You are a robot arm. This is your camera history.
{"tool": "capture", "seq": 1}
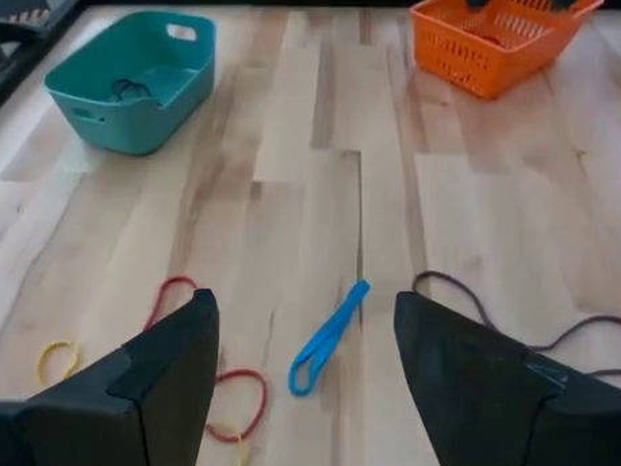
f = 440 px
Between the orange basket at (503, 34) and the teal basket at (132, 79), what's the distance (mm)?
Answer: 405
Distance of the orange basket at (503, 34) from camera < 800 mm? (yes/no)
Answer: Yes.
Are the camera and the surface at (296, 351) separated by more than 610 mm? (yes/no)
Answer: No.
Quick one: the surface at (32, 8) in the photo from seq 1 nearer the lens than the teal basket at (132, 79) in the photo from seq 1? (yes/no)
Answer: No.
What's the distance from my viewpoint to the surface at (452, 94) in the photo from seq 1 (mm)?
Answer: 434
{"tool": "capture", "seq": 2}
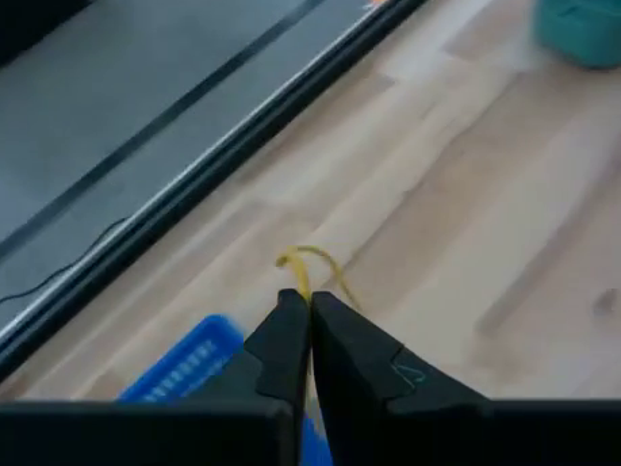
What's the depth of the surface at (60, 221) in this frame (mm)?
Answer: 1465
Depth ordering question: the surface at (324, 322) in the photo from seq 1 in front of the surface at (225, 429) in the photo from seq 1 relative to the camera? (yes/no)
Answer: No.
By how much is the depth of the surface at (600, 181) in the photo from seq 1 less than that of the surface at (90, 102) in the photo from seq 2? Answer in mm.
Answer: 1413
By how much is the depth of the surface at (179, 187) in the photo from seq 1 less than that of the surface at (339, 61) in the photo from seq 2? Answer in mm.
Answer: 71
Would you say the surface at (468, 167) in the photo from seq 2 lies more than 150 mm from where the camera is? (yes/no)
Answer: Yes.
